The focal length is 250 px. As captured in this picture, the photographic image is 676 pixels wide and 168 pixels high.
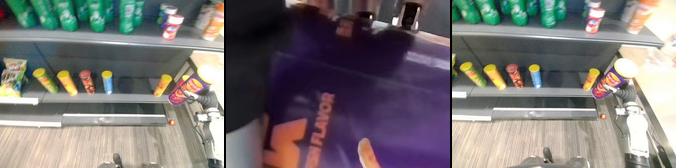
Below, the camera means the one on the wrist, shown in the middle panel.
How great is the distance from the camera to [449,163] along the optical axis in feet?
0.27

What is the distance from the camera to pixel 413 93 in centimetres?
8.7

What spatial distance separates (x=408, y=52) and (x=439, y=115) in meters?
0.03

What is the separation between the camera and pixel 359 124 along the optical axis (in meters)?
0.09

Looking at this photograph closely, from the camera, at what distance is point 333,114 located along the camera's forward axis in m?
0.09

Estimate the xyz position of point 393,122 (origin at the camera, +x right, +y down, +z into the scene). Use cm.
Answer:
(1.8, 1.3, 8.5)

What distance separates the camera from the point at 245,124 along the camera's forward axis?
0.07 metres

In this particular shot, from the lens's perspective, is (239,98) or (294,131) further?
(294,131)

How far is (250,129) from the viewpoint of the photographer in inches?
2.62

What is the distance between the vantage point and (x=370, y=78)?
0.09 meters

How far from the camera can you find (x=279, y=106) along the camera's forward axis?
3.37 inches

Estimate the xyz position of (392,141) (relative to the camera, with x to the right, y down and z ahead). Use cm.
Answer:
(1.8, 1.9, 8.4)

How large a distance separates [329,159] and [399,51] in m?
0.05

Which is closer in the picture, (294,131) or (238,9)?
(238,9)

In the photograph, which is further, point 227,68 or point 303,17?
point 303,17

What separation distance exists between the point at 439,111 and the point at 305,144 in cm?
4.6

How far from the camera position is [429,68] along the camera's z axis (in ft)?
0.30

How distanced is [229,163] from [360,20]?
0.07 meters

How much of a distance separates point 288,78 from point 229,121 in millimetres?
31

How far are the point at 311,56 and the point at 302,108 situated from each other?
1.9cm

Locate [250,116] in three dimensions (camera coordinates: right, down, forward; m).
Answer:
(-0.023, 0.009, 0.065)
